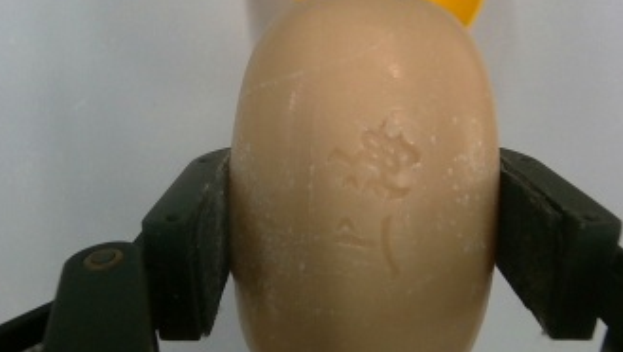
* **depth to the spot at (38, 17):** 173 millimetres
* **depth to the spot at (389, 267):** 71 millimetres
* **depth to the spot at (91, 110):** 172 millimetres
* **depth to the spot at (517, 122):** 184 millimetres
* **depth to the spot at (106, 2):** 175 millimetres
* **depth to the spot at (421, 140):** 69 millimetres
